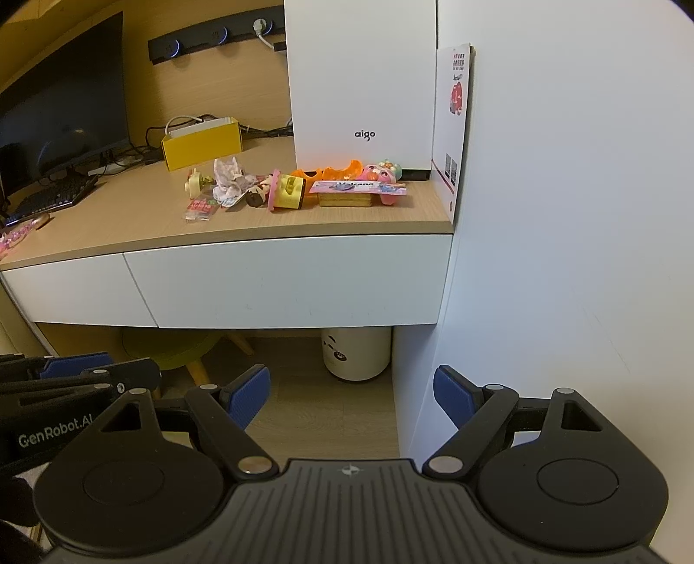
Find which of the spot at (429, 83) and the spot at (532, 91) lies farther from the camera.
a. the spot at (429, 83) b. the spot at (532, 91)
a.

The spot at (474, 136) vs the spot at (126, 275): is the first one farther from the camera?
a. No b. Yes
a.

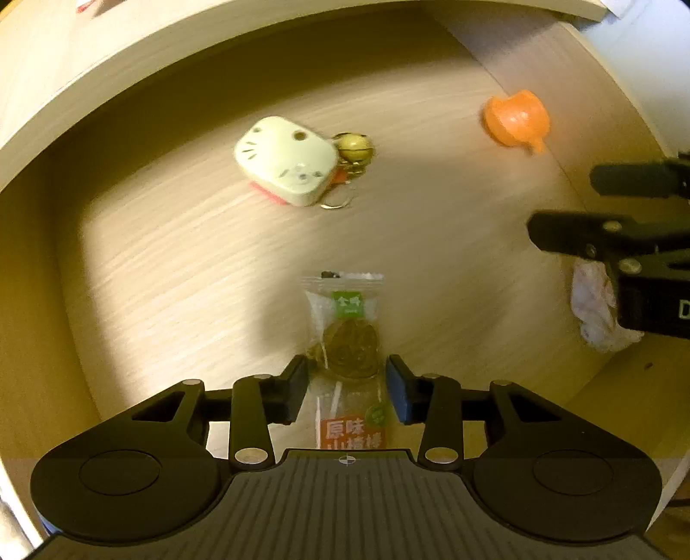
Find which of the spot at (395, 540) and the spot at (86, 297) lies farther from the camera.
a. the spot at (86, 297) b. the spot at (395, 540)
a.

